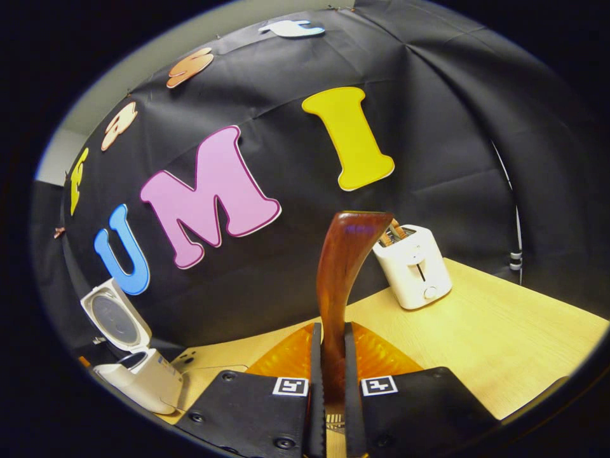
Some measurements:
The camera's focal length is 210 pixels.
Q: is the wooden spoon seen at (x=340, y=280) more distant from the lens than point (x=307, y=101)
True or false?
A: false
Q: Tell me the distance between the camera and point (x=332, y=165). No need to be exact.
A: 45 cm
Q: What is the distance between the camera and point (x=229, y=322)? No need to be exact.
A: 55 cm
Q: How much distance separates the camera from point (x=331, y=197)? No need to be exact.
A: 46 cm
Q: Guess how far point (x=424, y=138) is from the lens. No need to be exact.
A: 41 cm
